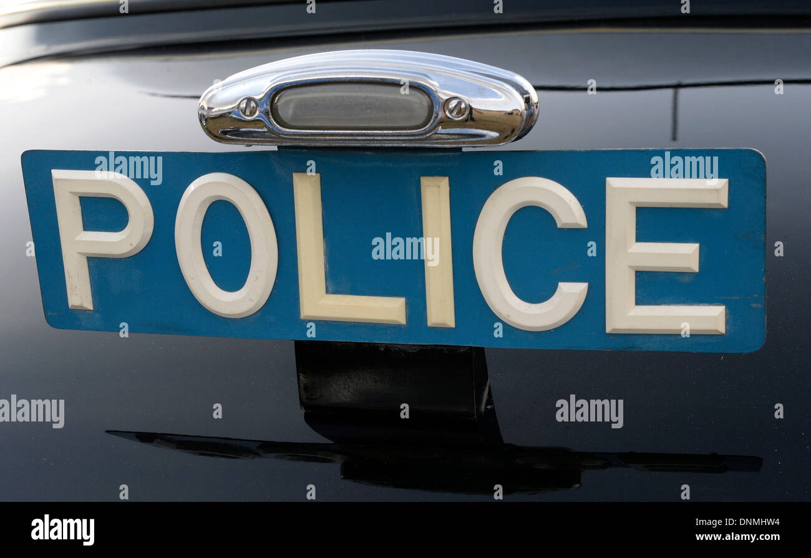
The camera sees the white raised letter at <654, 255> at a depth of 68.5 centimetres.
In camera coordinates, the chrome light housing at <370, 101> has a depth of 69.7 centimetres.
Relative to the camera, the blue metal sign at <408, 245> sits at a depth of 71.9 centimetres.
